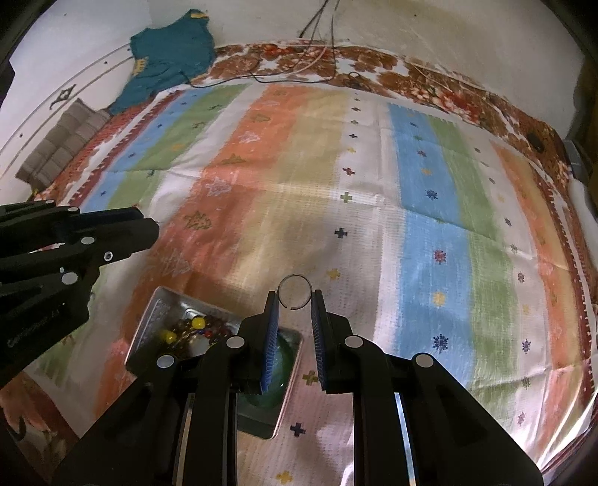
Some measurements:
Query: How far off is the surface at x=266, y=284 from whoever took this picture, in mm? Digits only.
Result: 252
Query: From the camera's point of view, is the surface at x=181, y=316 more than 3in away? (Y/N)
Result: Y.
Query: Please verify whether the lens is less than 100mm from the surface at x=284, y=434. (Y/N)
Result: N.
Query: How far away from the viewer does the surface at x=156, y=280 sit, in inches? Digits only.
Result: 9.5
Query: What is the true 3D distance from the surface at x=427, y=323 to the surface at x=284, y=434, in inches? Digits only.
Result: 7.6
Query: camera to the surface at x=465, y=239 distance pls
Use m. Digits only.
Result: 0.277
